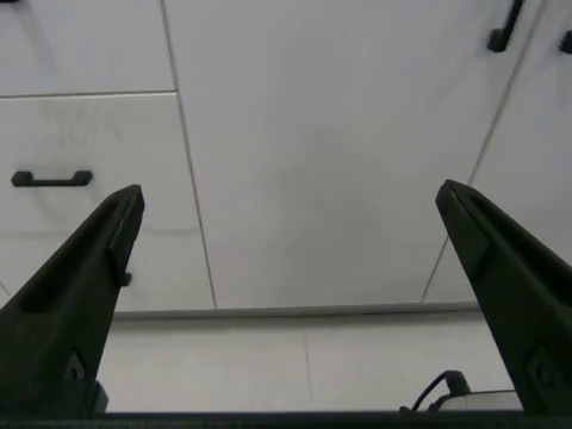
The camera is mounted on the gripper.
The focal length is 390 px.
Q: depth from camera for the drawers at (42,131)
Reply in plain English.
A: About 18.2in from the camera.
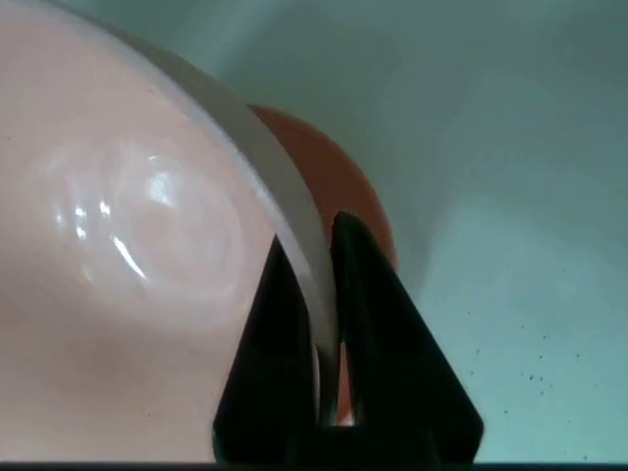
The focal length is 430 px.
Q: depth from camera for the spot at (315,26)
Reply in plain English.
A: About 7.5in from the camera.
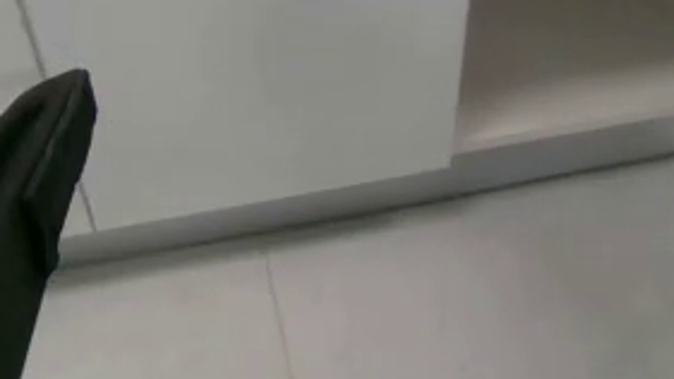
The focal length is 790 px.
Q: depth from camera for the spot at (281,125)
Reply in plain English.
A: About 29.3in from the camera.
